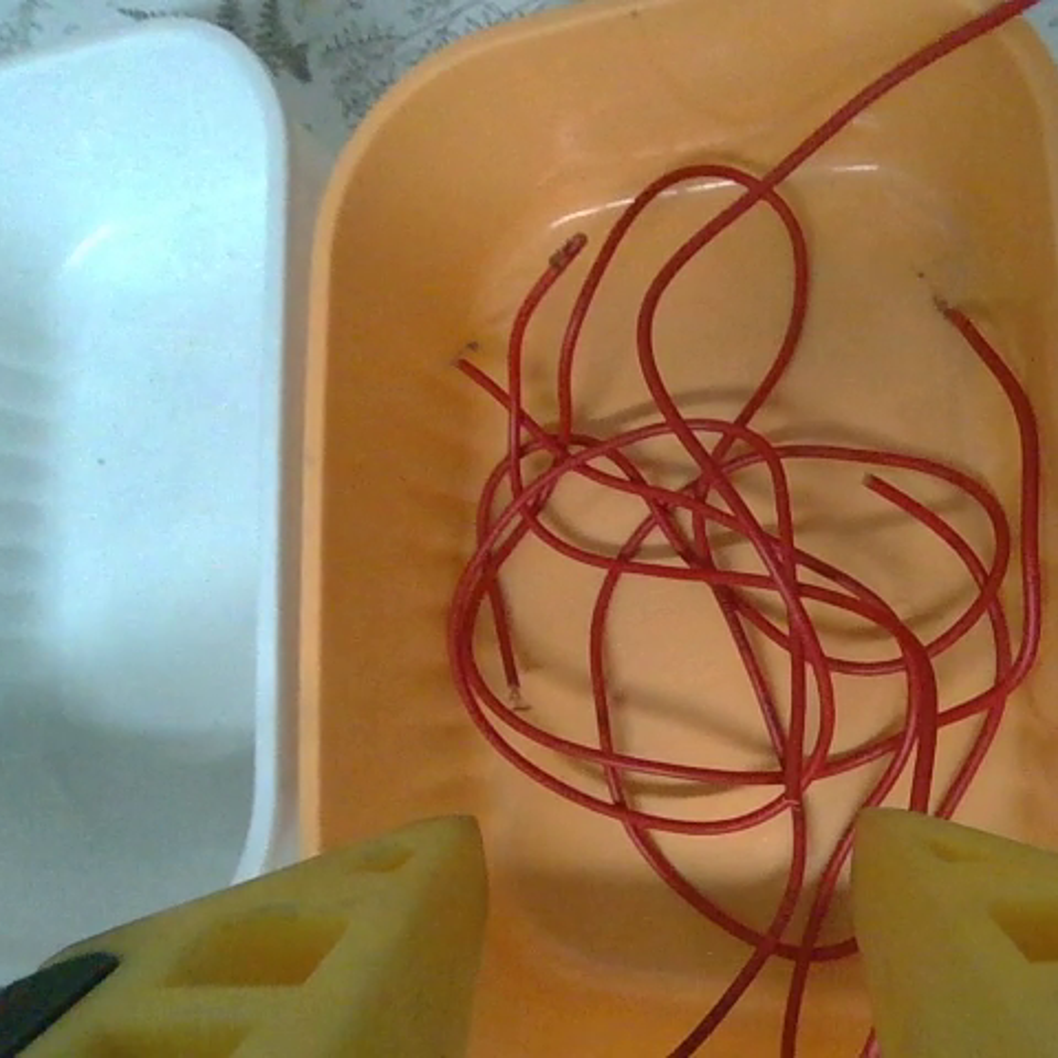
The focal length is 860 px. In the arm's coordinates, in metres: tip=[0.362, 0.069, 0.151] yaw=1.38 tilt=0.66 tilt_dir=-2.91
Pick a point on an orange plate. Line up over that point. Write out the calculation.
Orange plate: pixel (512, 144)
Where the gripper would land: (818, 746)
Gap right in the image ≈ -0.064 m
Gap up in the image ≈ 0.151 m
Image right, in the arm's axes = (cos(yaw), sin(yaw)) = (cos(1.38), sin(1.38)) = (0.190, 0.982)
Image up, in the arm's axes = (-sin(yaw), cos(yaw)) = (-0.982, 0.190)
Move = gap right * image right + gap up * image up = -0.064 * (0.190, 0.982) + 0.151 * (-0.982, 0.190) = (-0.160, -0.034) m
Target = tip + move = (0.362, 0.069) + (-0.160, -0.034) = (0.202, 0.035) m
Length of the move = sqrt((-0.160)^2 + (-0.034)^2) = 0.164 m
Already lined up (within 0.02 m)? 0.164 >= 0.02, so no
